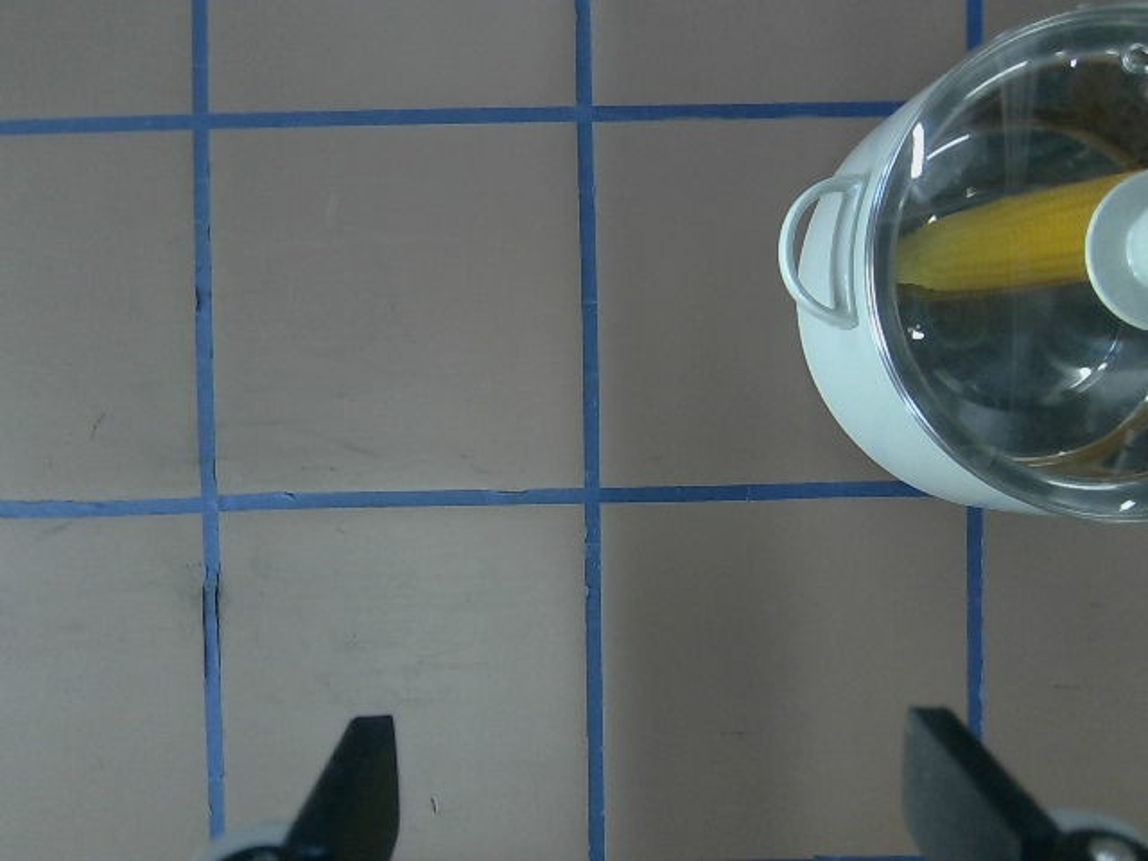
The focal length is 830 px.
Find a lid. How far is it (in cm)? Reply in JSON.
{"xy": [1007, 246], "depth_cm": 43.2}
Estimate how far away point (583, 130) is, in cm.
51.9
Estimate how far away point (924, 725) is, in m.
0.137
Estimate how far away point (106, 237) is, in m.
0.519
